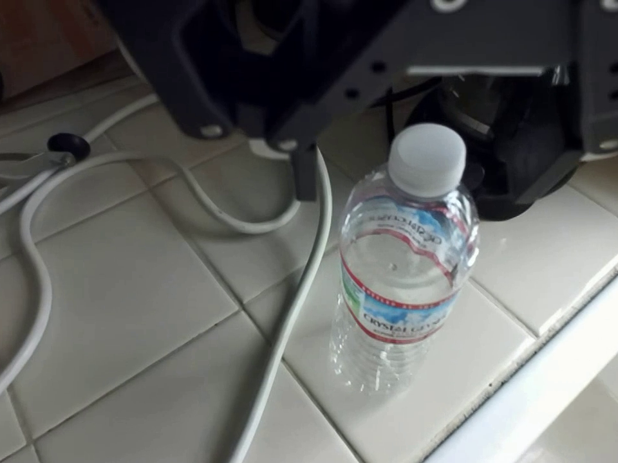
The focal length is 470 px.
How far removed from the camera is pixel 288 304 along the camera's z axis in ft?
1.105

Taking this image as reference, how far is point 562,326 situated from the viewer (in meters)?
0.336

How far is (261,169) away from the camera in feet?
1.342

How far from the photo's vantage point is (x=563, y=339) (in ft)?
1.073

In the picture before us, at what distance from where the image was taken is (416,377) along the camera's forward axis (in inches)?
12.14

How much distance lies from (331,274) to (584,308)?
189 millimetres

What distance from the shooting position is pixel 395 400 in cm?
30.0

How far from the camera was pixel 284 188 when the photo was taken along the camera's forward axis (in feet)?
1.304

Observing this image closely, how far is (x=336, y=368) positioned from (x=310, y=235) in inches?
4.27

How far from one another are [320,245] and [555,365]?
182mm

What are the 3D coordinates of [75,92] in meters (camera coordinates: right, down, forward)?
(-0.229, -0.137, 0.473)

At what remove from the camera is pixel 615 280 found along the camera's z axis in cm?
35.7

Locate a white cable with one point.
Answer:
(296, 309)

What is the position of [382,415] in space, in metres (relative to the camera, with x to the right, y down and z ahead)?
(0.046, 0.116, 0.295)
